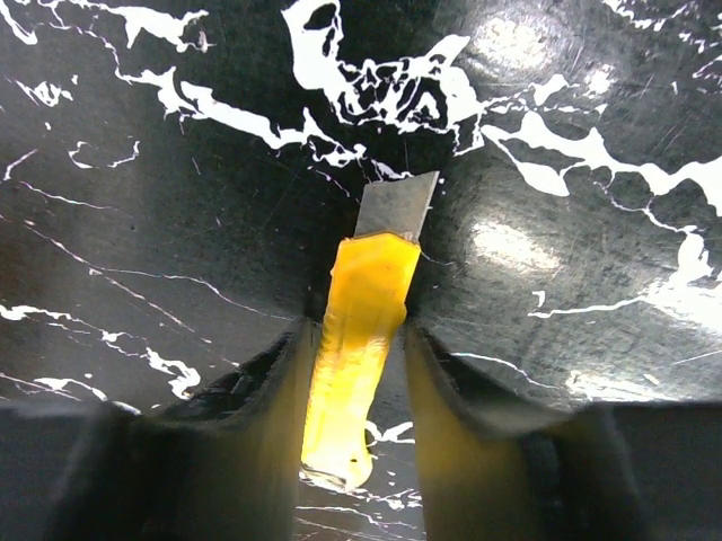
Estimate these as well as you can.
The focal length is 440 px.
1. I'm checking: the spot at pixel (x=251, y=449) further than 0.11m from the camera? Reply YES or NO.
NO.
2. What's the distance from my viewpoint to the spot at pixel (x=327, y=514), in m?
That's 0.225m.
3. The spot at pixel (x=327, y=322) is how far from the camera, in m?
Close to 0.141m.
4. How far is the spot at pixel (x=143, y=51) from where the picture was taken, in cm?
About 11.0cm.
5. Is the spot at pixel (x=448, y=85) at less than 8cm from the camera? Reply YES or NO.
NO.
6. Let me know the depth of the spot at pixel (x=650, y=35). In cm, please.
Roughly 9.9cm from the viewpoint.
